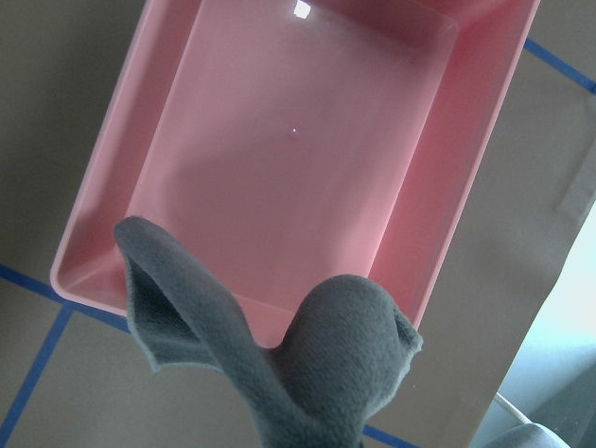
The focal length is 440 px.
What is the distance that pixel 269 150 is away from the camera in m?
0.38

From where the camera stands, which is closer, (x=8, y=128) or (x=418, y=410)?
(x=8, y=128)

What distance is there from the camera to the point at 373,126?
392 mm

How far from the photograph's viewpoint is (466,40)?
14.91 inches

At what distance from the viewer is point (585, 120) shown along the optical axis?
16.55 inches

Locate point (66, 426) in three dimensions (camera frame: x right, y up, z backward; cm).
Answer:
(-19.9, -17.4, -37.7)

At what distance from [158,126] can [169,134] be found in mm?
11

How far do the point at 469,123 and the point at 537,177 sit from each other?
0.14m

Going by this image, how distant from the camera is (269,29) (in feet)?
1.22

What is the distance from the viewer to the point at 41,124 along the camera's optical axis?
0.35 meters

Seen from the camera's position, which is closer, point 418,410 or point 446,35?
point 446,35

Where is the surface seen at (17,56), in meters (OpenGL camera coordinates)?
(-0.223, 0.133, -0.348)

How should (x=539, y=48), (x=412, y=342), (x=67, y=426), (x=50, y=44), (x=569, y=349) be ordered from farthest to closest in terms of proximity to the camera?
(x=569, y=349) → (x=539, y=48) → (x=67, y=426) → (x=50, y=44) → (x=412, y=342)

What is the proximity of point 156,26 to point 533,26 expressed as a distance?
1.111 feet

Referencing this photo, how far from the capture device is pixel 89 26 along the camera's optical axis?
13.90 inches

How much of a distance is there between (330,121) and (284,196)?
7.8 centimetres

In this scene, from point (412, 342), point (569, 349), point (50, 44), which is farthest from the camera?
point (569, 349)

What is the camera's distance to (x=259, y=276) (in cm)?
38.7

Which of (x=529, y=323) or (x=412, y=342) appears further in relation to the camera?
(x=529, y=323)

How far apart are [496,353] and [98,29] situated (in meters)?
0.46

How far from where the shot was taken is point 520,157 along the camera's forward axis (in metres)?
0.41

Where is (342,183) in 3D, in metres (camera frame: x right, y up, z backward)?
(0.040, 0.036, -0.392)

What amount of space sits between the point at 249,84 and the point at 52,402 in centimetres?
31.8
